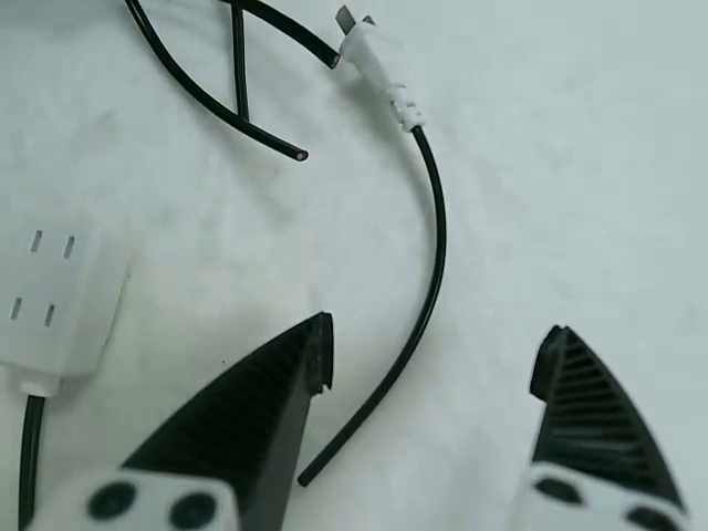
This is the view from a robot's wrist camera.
Prompt: farther from camera: the surface at 229,41 or the surface at 292,407?
Response: The surface at 229,41

Prompt: From where this photo was taken, how far away is the surface at 663,247 (m)? A rough figure will do.
Response: 0.16 m

Prompt: How far is the surface at 305,274 from where the picture was taken (m)? A rough figure will do.
Response: 0.17 m

Prompt: What's the length of the vector from the surface at 663,247 to the surface at 292,407 (m)? A rough figure will do.
Response: 0.13 m

Prompt: How far is the surface at 116,133 from the surface at 549,206 (m)? A rough figure will do.
Response: 0.16 m

Prompt: How far is the surface at 549,206 from me, looking through this camera (m)? A rough figure will do.
Response: 0.17 m

Prompt: From where this photo was taken, how far away is the surface at 604,33 (m)? A rough figure will do.
Response: 0.18 m

Prompt: distance from camera to the surface at 116,133 (m)? A rough figure will do.
Response: 0.19 m

